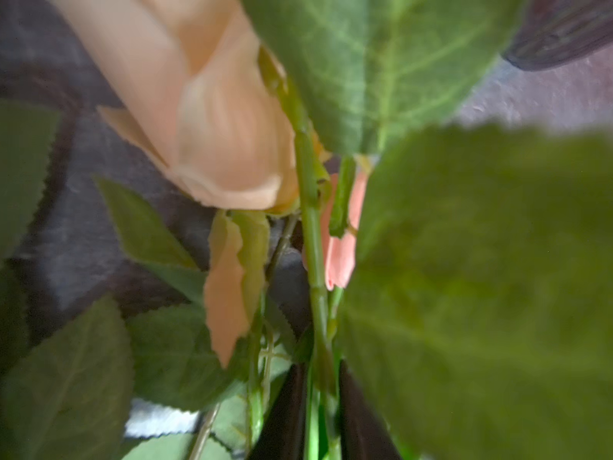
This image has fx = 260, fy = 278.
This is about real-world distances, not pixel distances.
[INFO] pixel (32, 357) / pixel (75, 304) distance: 0.016 m.
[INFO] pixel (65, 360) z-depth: 0.075 m.
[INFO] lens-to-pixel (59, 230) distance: 0.082 m.
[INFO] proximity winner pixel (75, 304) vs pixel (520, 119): Pixel (75, 304).
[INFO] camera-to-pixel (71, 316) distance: 0.085 m.
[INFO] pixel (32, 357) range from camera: 0.073 m.
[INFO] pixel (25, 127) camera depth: 0.068 m.
